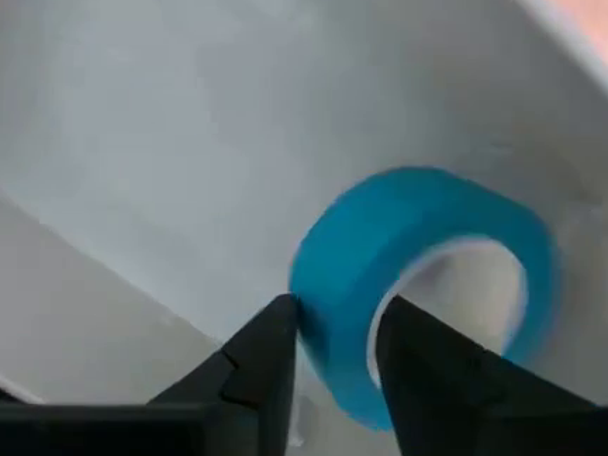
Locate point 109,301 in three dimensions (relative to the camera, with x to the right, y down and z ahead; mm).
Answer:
(-68, 26, 156)

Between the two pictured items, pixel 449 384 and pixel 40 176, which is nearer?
pixel 449 384

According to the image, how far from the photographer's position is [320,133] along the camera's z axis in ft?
0.458

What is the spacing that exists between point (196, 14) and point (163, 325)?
0.342 ft

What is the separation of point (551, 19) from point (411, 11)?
3.6 centimetres

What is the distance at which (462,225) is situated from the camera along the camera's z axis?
102mm

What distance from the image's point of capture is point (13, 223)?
0.153 metres

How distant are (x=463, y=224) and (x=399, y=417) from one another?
0.043 meters

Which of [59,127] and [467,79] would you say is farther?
[59,127]

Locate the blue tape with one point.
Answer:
[428, 280]

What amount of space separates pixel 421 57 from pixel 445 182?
41mm

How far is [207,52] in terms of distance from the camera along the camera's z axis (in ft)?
0.435

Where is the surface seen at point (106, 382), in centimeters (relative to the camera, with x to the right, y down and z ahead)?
(-5.9, 4.6, 13.2)

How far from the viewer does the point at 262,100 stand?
5.40 inches

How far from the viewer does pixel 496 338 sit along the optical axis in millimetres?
130

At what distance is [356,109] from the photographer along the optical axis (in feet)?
0.443

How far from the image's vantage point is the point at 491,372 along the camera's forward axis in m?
0.066
